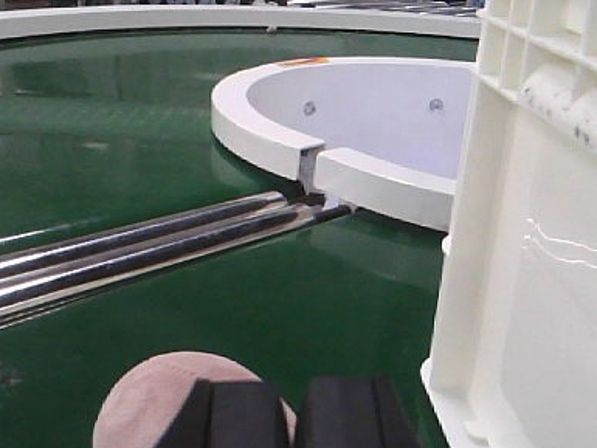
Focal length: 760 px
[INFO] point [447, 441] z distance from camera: 36.7 centimetres
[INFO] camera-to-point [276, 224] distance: 62.4 centimetres
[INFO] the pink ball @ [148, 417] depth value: 30.6 centimetres
